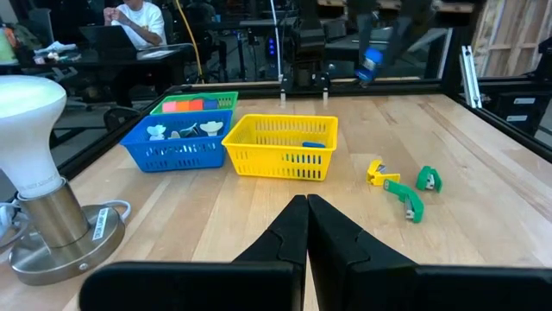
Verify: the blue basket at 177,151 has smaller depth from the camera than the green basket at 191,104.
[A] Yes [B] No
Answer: [A] Yes
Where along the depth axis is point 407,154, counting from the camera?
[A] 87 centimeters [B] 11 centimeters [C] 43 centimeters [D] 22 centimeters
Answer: [C] 43 centimeters
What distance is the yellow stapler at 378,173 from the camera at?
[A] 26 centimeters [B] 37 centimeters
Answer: [B] 37 centimeters
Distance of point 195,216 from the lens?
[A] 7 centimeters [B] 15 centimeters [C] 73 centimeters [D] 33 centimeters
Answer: [D] 33 centimeters
